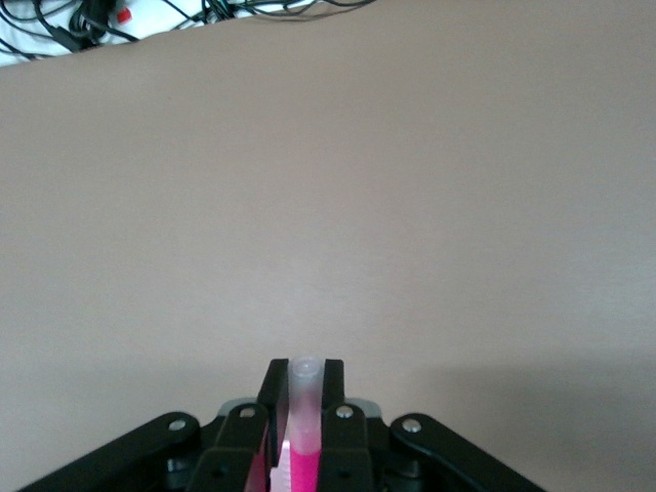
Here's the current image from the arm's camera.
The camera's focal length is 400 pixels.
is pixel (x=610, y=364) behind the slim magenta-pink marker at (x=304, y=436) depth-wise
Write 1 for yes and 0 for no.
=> 1
